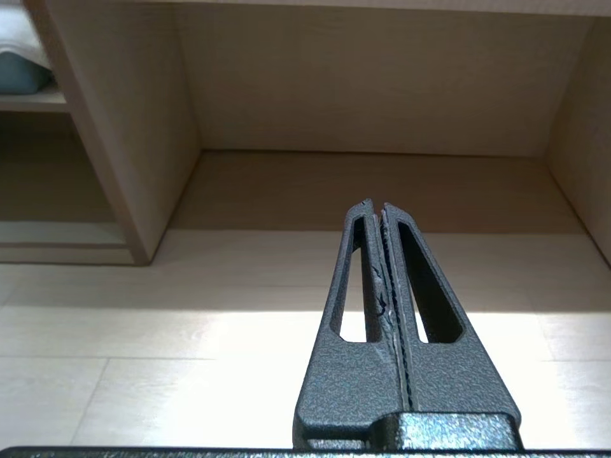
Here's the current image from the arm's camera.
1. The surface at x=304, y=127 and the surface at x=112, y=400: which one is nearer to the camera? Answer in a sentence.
The surface at x=112, y=400 is nearer.
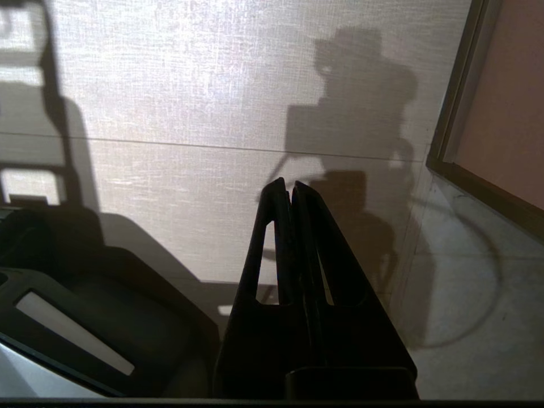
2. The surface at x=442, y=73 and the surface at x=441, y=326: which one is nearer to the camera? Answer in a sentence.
The surface at x=442, y=73 is nearer.
